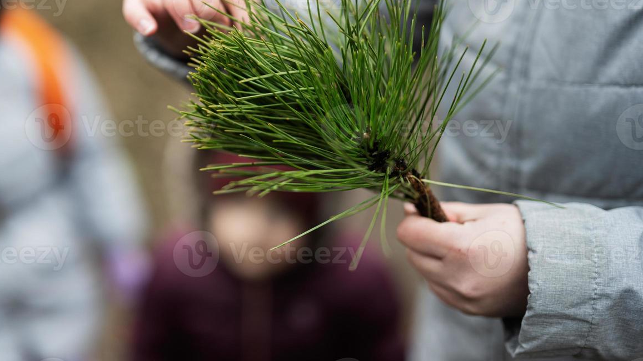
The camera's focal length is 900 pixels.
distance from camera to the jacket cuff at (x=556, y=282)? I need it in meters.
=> It's 0.600 meters away.
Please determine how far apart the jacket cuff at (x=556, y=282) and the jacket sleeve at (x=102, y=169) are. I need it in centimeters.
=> About 79.0 centimeters apart.
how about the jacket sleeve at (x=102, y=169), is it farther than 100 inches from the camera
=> No.
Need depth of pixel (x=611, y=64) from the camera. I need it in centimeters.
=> The depth is 63.0 centimeters.
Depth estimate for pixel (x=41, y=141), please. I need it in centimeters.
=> Pixel (x=41, y=141) sits about 121.0 centimeters away.
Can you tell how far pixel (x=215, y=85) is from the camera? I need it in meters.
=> Approximately 0.604 meters.
